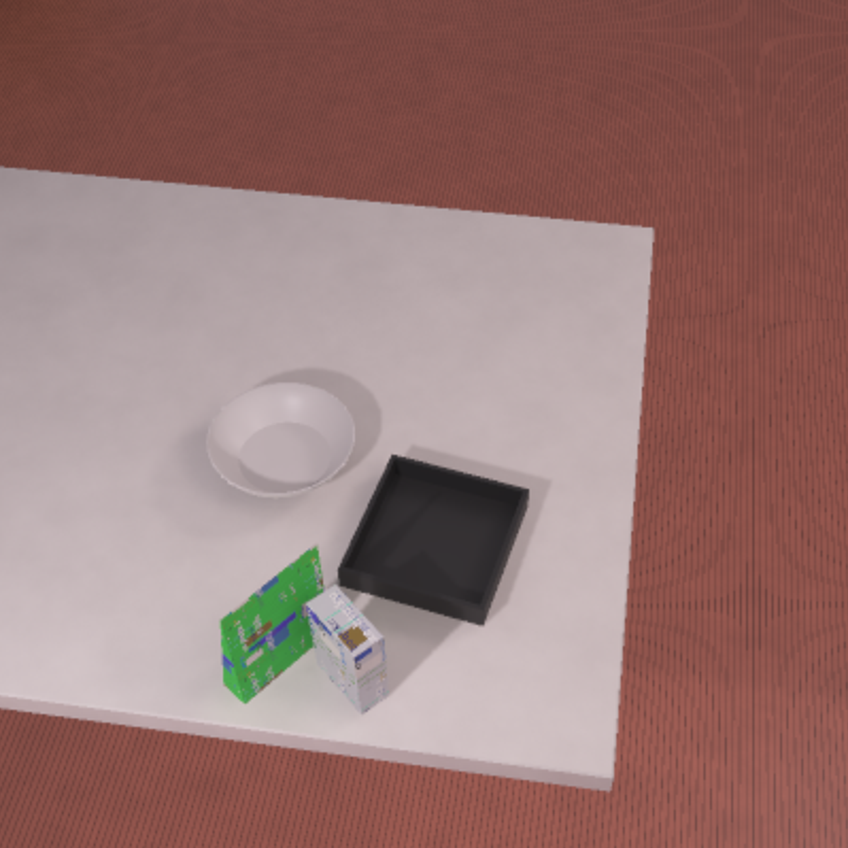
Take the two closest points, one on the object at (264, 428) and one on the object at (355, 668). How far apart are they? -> 15.6 cm
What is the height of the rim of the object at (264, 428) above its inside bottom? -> 3.1 cm
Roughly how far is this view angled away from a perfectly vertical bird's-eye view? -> 41°
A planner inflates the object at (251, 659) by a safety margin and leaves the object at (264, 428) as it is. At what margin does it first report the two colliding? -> 11.8 cm
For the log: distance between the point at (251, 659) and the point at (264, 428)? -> 30.8 cm
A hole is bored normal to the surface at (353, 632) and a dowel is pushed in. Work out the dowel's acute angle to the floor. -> 89°
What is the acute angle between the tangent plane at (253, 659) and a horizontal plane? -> 90°
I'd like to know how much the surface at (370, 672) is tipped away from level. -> 90°
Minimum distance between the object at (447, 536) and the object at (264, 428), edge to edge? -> 3.6 cm
